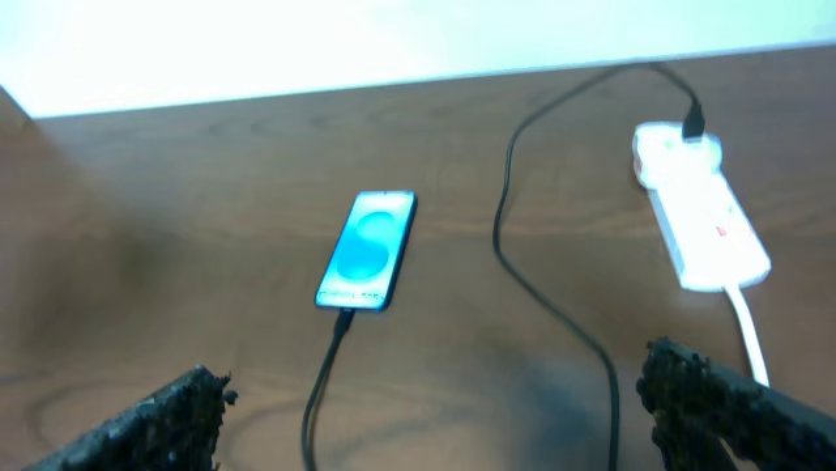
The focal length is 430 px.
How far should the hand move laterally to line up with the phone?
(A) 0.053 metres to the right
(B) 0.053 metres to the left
(B) 0.053 metres to the left
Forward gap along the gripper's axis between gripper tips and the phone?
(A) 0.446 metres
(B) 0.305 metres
(B) 0.305 metres
